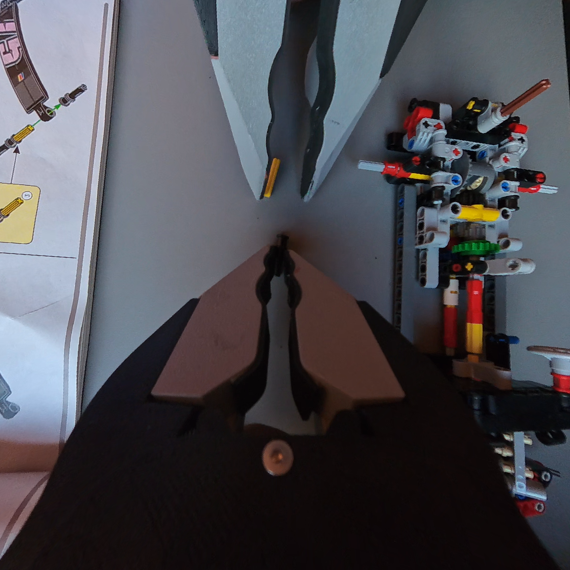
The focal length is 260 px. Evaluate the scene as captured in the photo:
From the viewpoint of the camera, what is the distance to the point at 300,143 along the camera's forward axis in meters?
0.16

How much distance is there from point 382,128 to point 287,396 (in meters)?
0.18

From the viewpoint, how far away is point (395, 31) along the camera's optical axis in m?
0.10

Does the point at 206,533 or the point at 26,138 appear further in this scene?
the point at 26,138

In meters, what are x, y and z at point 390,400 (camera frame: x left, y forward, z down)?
(-0.026, 0.065, 0.028)

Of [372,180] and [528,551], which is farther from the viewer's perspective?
[372,180]

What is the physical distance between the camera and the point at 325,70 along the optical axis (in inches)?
4.31

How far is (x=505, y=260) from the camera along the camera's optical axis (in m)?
0.13

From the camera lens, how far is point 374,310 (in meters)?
0.09

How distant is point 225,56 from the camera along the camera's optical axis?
0.309 ft

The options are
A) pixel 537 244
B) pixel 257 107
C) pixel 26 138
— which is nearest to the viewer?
pixel 257 107

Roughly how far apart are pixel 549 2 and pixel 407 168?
206 mm

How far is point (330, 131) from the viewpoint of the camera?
119 mm

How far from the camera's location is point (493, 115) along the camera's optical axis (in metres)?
0.14

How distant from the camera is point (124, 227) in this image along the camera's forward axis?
13.9cm

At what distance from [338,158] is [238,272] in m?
0.10

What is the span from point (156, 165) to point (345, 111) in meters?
0.10

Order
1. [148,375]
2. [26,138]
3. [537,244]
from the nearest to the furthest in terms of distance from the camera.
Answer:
[148,375]
[26,138]
[537,244]

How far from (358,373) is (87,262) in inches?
5.52

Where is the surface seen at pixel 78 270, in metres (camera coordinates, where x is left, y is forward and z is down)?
(0.106, 0.131, -0.008)

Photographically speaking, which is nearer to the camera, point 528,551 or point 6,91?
point 528,551

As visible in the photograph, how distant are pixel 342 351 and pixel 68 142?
0.559 ft

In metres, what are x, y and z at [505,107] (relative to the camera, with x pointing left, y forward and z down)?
(-0.114, 0.133, -0.092)
